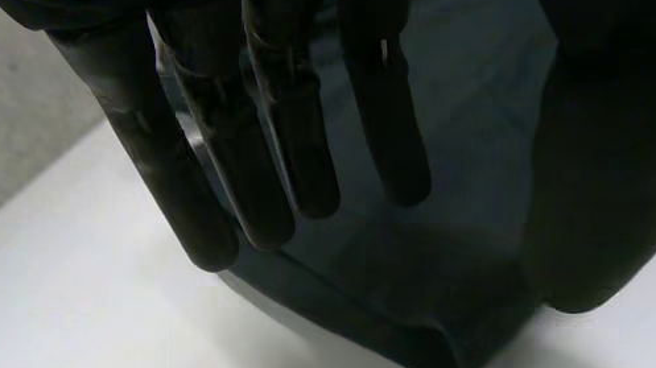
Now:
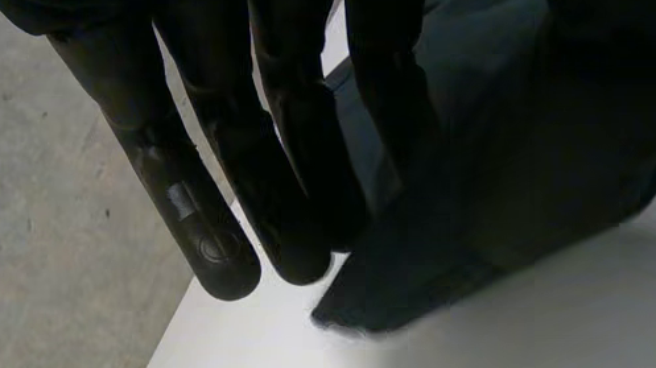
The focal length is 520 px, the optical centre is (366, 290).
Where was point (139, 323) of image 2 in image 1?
[10, 167]
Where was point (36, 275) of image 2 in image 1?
out of view
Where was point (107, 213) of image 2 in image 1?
[12, 68]
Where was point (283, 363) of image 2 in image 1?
[114, 209]
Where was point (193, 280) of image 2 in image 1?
[70, 150]
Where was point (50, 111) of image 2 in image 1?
out of view
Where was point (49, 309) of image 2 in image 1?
out of view
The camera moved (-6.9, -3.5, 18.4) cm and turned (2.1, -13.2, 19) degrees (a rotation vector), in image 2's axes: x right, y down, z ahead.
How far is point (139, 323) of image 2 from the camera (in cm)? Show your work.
Same point in image 1: (10, 167)
Lens distortion: small
Without the rotation = (10, 167) rotated by (-2.1, 13.2, -19) degrees = (149, 289)
Shift in y = 289 - 323 = -34 px
Pixels from centre = 289 - 290 = -1 px
Depth = (focal length * move down - pixels from centre * move ahead) / shift = (520 * (-3.5) - (-1) * 18.4) / (-34) = (-1820 - (-18.4)) / (-34) = -1801.6 / (-34) = 53.0 cm
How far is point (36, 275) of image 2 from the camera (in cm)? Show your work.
Same point in image 1: out of view, so can't triangulate
Depth ≈ 47.2 cm
